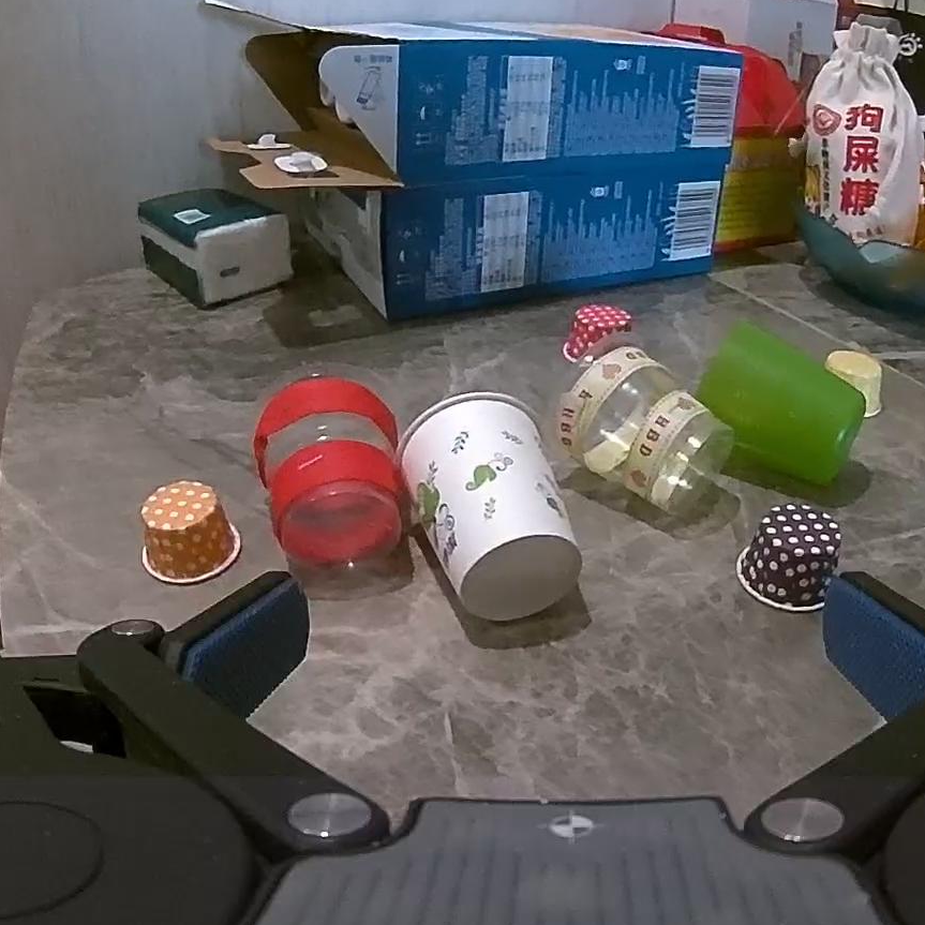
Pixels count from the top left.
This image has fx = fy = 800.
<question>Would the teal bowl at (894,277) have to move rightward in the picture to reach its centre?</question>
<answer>No</answer>
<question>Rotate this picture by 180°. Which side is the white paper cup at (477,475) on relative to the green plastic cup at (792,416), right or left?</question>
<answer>Right</answer>
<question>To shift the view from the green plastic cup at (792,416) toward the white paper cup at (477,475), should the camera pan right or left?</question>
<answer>Left</answer>
